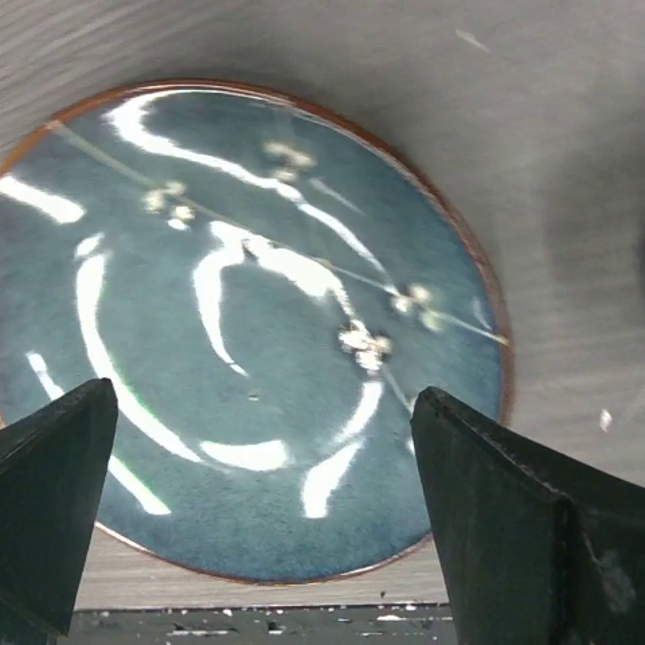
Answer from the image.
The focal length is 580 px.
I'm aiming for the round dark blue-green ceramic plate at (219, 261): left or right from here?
left
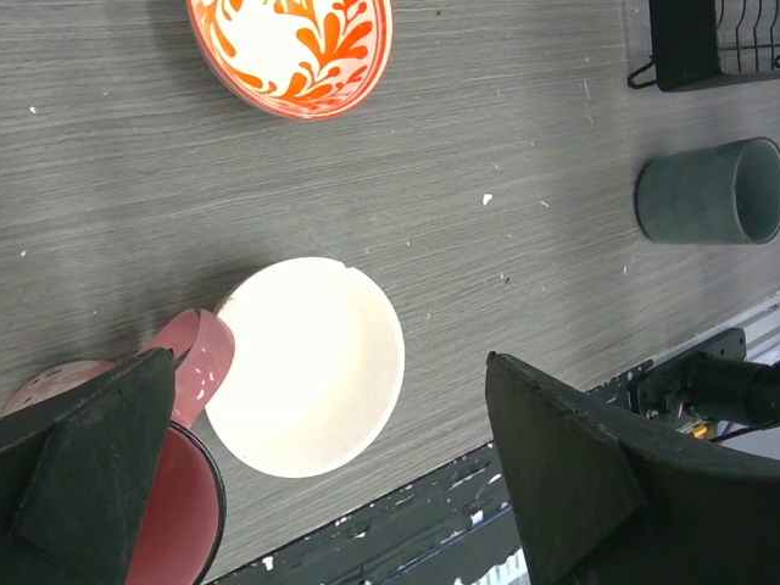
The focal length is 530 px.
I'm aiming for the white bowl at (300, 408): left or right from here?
left
